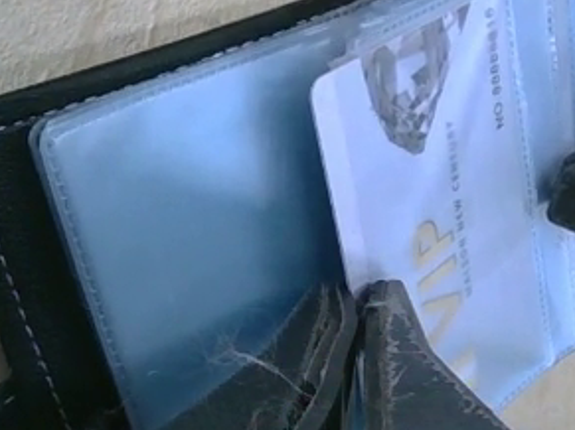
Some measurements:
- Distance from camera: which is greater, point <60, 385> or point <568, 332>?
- Point <568, 332>.
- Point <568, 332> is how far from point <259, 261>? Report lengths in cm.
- 8.6 cm.
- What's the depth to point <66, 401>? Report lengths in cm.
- 13.6 cm.
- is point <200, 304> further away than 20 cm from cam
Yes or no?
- No.
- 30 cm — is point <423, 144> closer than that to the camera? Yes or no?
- Yes.
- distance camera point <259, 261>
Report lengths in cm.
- 14.7 cm.
